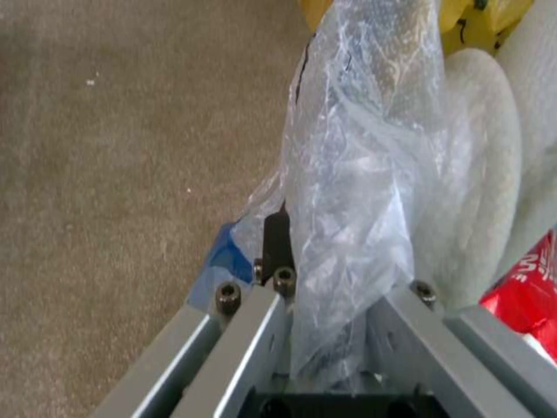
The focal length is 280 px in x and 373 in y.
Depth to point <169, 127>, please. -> About 484 millimetres
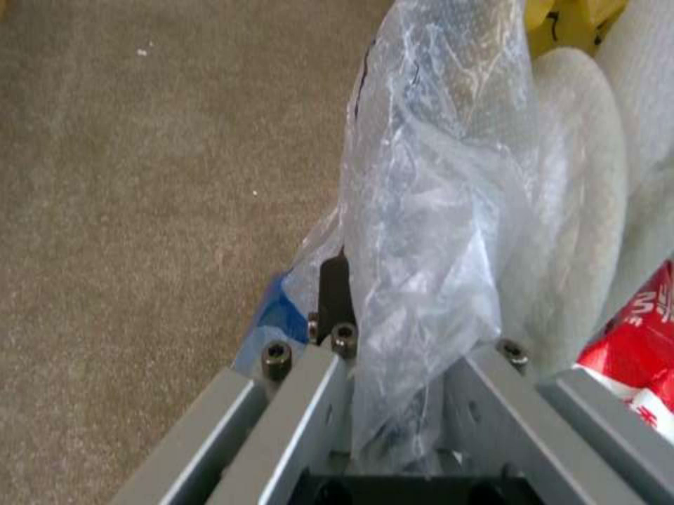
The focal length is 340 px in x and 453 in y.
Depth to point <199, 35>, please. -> About 522 millimetres
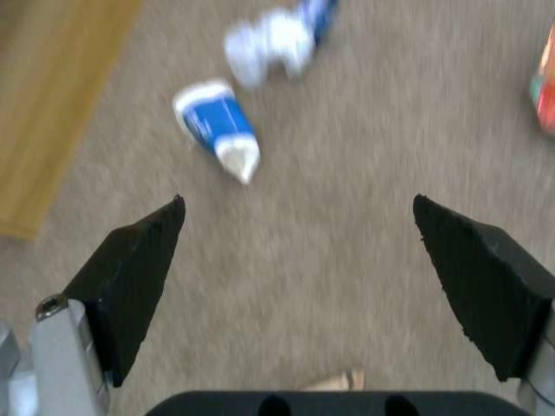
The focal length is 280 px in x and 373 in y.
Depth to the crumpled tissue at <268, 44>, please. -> About 404 millimetres
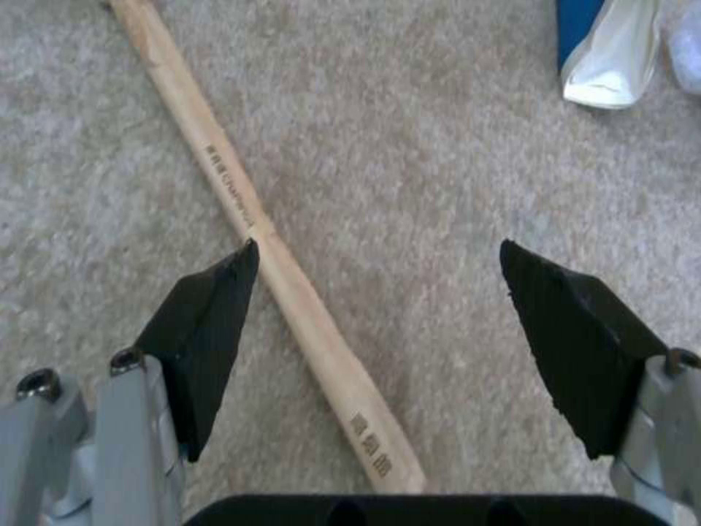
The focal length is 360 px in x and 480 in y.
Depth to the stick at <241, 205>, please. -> About 163 millimetres
